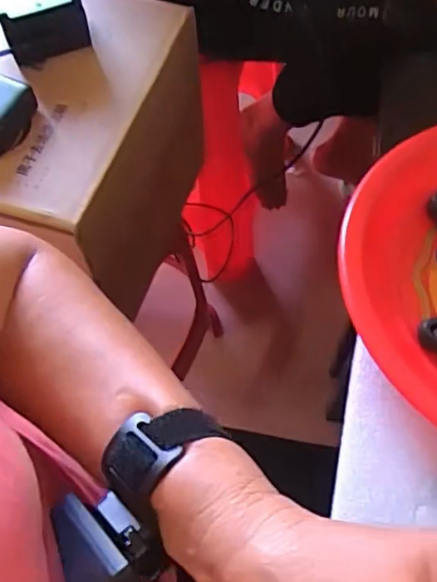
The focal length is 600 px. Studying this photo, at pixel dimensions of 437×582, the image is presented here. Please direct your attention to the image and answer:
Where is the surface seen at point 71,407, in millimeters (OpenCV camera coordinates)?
(-74, 59, 303)

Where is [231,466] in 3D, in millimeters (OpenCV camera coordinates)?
(5, 75, 256)

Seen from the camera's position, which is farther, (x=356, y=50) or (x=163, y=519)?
(x=356, y=50)

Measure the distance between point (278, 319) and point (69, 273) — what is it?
809mm

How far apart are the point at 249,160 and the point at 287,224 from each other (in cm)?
18.9

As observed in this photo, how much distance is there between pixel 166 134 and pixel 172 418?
18.23 inches

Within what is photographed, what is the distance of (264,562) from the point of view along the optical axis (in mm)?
218

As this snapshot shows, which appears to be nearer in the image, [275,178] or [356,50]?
[356,50]

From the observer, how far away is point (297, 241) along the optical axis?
1.188 metres

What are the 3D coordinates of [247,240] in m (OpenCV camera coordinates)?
(0.052, -0.090, 1.096)

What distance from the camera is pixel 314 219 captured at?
3.767 ft

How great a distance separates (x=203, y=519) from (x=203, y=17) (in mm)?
685

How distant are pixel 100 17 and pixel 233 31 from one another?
240 millimetres

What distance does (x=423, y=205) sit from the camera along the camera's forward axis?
1.198 feet

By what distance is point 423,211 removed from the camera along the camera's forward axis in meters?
0.364

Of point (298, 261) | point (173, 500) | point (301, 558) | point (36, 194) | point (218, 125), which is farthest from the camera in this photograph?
point (298, 261)

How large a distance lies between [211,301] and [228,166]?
252 mm

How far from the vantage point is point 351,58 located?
79.3 cm

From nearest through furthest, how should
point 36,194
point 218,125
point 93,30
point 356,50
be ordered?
point 36,194 < point 93,30 < point 356,50 < point 218,125

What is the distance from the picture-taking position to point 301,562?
0.214m

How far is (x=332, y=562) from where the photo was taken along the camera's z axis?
0.697 feet

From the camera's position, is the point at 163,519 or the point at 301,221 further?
the point at 301,221

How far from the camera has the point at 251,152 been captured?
1045 mm
